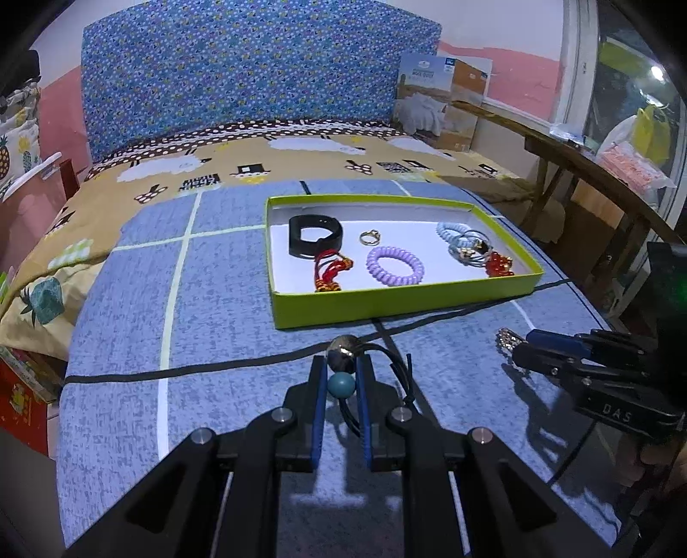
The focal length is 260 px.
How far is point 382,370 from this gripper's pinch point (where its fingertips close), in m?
0.049

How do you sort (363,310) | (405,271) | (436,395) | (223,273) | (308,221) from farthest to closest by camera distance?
1. (308,221)
2. (405,271)
3. (223,273)
4. (363,310)
5. (436,395)

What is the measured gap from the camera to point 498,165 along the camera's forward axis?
107.7 cm

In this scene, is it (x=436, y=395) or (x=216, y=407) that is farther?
(x=436, y=395)

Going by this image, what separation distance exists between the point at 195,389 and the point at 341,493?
0.105 m

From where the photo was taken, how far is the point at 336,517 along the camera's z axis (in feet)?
0.322

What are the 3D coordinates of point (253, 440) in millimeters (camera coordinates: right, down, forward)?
(-25, 42, 66)

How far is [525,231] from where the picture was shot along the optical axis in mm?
750

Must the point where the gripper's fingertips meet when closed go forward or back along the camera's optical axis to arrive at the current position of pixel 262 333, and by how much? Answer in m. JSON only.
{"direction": "forward", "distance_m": 0.048}

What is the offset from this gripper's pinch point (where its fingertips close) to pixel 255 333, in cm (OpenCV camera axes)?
(-5.9, -0.8, 4.7)

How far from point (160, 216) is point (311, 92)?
3.996ft

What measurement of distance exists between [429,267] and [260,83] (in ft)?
4.204

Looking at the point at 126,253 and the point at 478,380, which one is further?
the point at 126,253

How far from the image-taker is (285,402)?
0.290ft

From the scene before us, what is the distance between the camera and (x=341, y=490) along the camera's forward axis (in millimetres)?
110

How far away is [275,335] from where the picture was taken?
178 mm

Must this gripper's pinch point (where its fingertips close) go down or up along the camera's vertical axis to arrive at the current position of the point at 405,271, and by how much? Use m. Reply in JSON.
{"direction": "up", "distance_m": 0.056}

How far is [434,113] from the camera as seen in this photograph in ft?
3.359

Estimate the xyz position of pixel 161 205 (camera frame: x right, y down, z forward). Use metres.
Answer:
(-0.256, -0.128, 0.301)

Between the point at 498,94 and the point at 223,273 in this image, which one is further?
the point at 498,94

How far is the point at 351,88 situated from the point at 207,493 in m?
1.575

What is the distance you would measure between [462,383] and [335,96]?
4.831 ft

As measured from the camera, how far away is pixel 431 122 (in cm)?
107.0

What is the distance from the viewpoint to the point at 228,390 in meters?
0.143

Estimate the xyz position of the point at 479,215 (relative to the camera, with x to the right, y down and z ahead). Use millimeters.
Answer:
(195, -110, 319)

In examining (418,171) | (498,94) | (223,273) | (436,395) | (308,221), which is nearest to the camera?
(436,395)

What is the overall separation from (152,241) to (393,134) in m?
1.325
